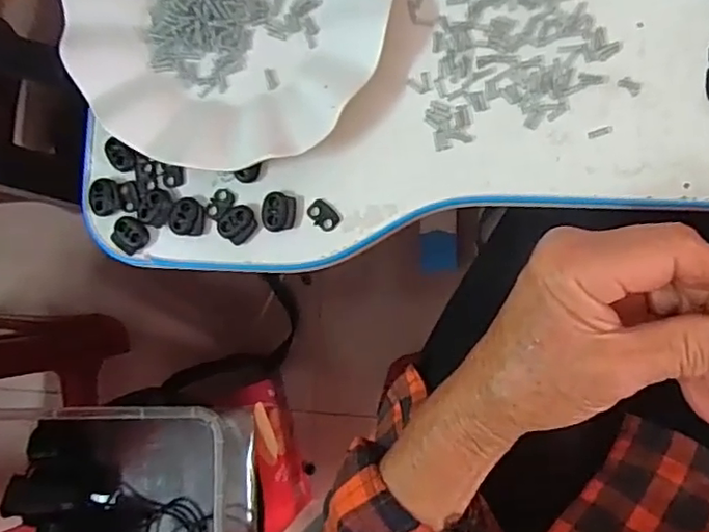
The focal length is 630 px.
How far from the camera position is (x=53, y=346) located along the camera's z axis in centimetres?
101.4

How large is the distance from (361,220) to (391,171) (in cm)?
3.2

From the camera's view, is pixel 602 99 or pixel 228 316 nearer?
pixel 602 99

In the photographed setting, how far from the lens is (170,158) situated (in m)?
0.35

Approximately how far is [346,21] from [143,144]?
0.13m

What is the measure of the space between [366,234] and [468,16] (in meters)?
0.13

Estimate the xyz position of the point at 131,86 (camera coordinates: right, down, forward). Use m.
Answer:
(-0.129, -0.104, 0.374)

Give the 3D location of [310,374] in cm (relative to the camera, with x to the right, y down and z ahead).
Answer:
(-7.2, 18.0, 105.2)

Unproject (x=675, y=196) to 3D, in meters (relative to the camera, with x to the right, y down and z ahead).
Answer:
(0.168, -0.036, 0.317)

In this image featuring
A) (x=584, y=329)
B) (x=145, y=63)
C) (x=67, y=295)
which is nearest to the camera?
(x=584, y=329)

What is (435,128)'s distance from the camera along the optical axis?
1.127ft

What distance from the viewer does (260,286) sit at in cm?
107.3

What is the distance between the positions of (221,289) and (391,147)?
0.79m

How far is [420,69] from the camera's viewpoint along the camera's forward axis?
34.8cm

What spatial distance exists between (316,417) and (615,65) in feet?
2.72

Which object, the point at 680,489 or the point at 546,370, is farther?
the point at 680,489

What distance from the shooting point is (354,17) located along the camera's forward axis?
35.3 cm

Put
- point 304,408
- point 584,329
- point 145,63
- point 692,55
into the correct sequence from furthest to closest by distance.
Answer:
point 304,408 → point 145,63 → point 692,55 → point 584,329

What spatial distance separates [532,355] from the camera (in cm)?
24.9

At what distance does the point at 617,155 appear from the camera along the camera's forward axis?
32.4 cm

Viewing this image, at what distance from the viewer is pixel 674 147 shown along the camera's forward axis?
319 millimetres

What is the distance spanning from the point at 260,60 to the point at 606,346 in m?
0.25
